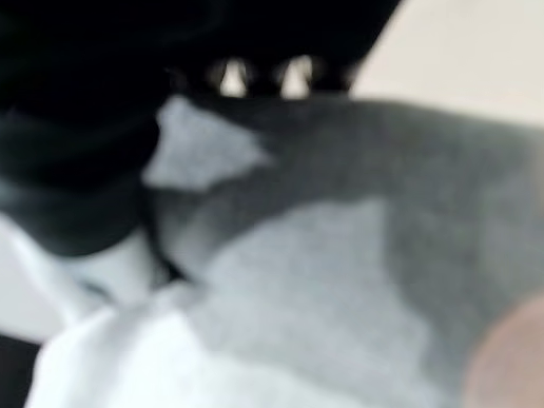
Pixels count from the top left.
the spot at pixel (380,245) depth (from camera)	3 inches.
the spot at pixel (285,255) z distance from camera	4 inches.
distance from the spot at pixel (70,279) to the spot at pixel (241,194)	2 inches.
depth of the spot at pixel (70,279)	4 inches.
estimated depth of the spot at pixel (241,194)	4 inches.
